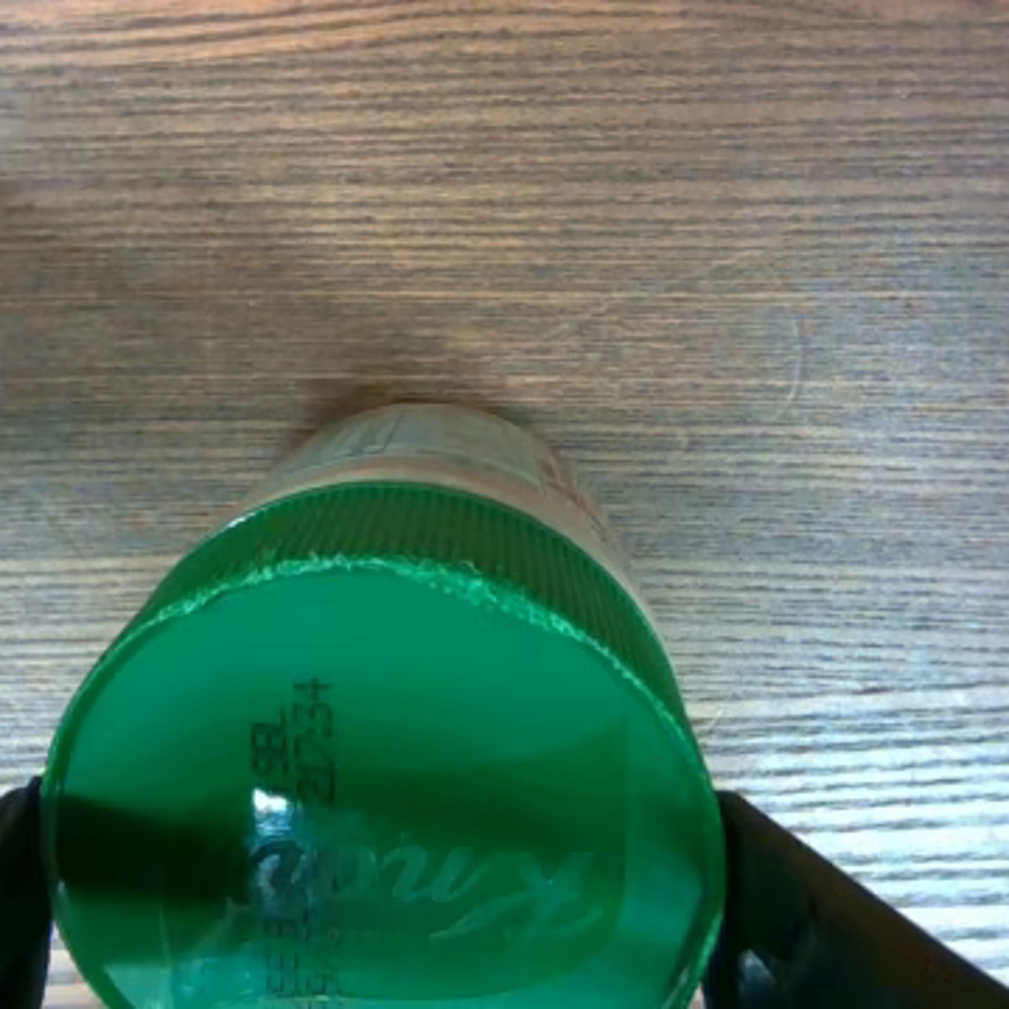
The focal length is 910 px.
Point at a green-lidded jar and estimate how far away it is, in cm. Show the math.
Position in the image: (379, 814)
Edges: (71, 706), (682, 706)
Size in pixels = 682 − 71 = 611 px
Real size ≈ 5.6 cm
Distance = focal length × real size ÷ size in pixels = 910 × 5.6 ÷ 611 = 8.3 cm
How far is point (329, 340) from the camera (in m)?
0.16
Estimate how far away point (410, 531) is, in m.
0.09
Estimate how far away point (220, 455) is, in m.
0.16
